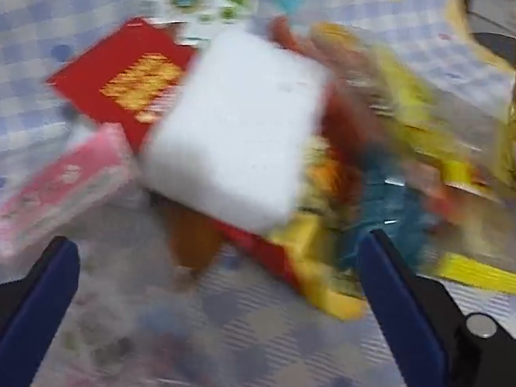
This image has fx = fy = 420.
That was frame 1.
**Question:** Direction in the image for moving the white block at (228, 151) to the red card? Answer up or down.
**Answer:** Up

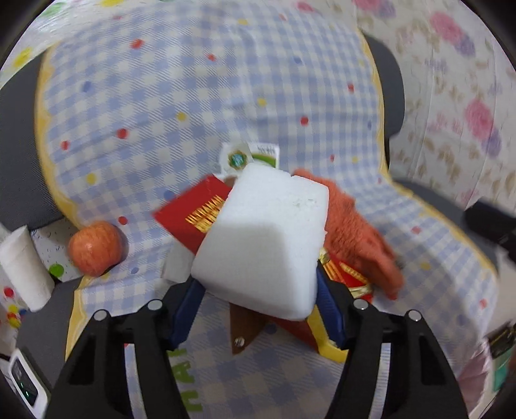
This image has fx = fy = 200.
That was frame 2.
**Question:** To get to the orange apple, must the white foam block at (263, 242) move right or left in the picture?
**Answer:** Left

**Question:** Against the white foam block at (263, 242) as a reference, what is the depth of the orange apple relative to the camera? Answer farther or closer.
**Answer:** Farther

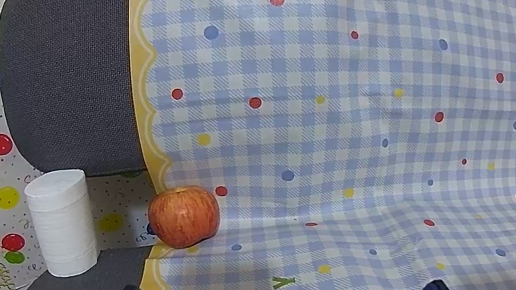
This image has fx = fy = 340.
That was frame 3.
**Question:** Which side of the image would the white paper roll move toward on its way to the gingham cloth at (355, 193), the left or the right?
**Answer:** Right

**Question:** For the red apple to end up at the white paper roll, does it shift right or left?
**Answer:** Left

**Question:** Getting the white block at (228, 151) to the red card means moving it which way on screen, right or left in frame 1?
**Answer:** Left

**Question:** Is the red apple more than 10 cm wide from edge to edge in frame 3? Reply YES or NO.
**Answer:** NO

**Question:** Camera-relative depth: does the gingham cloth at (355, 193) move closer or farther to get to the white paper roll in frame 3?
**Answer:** Closer

